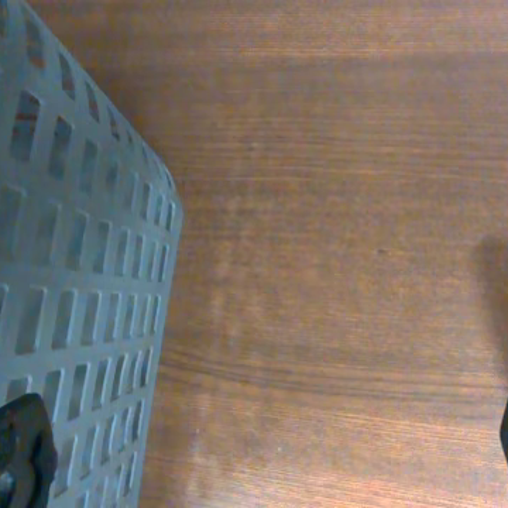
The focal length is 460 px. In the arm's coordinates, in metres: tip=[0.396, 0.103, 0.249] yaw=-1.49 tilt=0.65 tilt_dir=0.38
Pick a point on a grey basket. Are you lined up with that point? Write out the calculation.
Grey basket: pixel (6, 288)
Where the gripper would land, going straight down: (351, 354)
Error right in the image ≈ -0.115 m
Error up in the image ≈ 0.031 m
Image right, in the arm's axes = (cos(yaw), sin(yaw)) = (cos(-1.49), sin(-1.49)) = (0.081, -0.997)
Image up, in the arm's axes = (-sin(yaw), cos(yaw)) = (0.997, 0.081)
Move = error right × image right + error up × image up = -0.115 × (0.081, -0.997) + 0.031 × (0.997, 0.081) = (0.022, 0.117) m
Target = tip + move = (0.396, 0.103) + (0.022, 0.117) = (0.418, 0.220) m
Distance to move = √(0.022² + 0.117²) = 0.119 m
Lined up (within 0.02 m)? 0.119 ≥ 0.02, so no
